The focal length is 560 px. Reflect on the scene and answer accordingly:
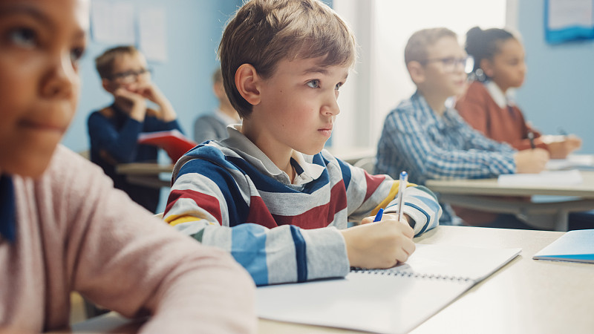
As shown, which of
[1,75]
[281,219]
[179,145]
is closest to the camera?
[1,75]

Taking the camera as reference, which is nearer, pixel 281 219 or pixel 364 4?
pixel 281 219

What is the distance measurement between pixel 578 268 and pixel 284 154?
56 cm

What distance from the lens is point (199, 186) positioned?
85 centimetres

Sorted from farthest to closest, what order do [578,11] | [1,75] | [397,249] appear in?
[578,11]
[397,249]
[1,75]

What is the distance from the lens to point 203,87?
438cm

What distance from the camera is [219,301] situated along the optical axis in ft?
1.40

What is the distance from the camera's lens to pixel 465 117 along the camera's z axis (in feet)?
9.43

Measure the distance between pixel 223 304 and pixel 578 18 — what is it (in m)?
3.77

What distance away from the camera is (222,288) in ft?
1.46

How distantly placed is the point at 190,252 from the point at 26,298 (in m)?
0.13

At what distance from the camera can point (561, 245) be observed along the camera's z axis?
88 cm

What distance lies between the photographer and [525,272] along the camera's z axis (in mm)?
740

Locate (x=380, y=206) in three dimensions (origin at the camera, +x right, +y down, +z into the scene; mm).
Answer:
(182, 86, 1214)

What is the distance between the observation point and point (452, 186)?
195 cm

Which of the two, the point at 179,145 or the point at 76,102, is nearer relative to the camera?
the point at 76,102

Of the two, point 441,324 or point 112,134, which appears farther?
point 112,134

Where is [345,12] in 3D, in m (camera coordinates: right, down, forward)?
(0.40, -1.26, 4.55)

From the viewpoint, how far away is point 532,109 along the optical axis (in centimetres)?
381

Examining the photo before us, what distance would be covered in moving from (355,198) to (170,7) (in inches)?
128

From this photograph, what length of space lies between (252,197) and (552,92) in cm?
332

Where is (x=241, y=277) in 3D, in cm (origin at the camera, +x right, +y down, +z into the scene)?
(-5, 9, 47)

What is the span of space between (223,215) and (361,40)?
13.0ft
